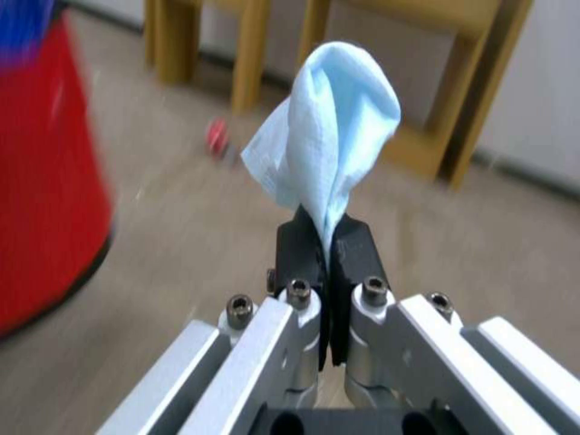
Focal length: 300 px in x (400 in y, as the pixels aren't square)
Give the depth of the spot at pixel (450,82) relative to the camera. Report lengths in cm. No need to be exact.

The camera is 105 cm from the spot at pixel (450,82).

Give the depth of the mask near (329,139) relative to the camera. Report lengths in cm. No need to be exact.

The camera is 10 cm from the mask near (329,139).

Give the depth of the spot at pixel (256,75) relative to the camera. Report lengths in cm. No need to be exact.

The camera is 129 cm from the spot at pixel (256,75).

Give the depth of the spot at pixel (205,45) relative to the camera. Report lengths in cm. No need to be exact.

The camera is 166 cm from the spot at pixel (205,45).

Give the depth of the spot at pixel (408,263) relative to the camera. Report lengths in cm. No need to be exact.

The camera is 71 cm from the spot at pixel (408,263).

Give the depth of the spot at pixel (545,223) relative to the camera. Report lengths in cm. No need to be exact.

The camera is 113 cm from the spot at pixel (545,223).

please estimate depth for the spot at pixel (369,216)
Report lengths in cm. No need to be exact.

The spot at pixel (369,216) sits about 85 cm away.

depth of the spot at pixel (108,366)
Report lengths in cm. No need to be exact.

I'd estimate 37 cm.

